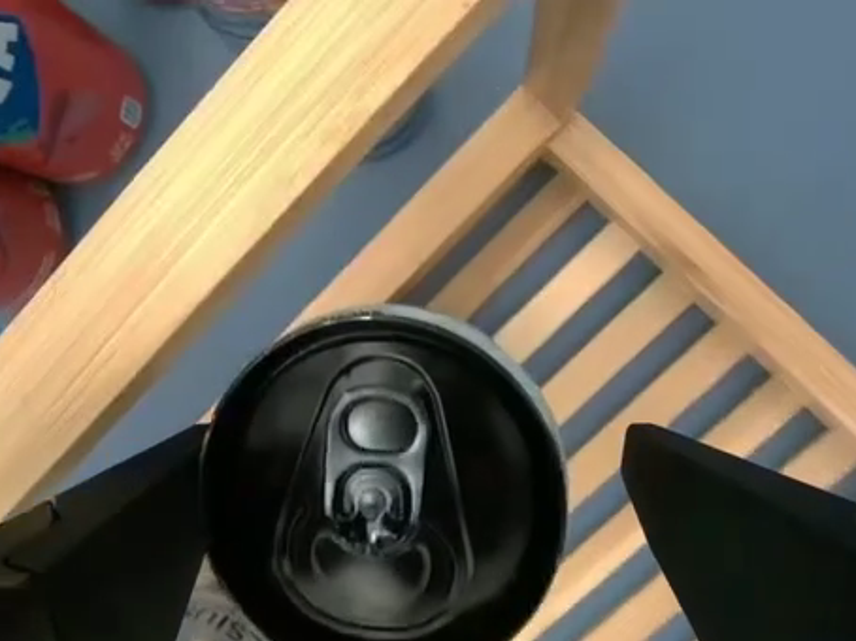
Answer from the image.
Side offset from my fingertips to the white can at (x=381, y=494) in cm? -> Left by 0.8 cm
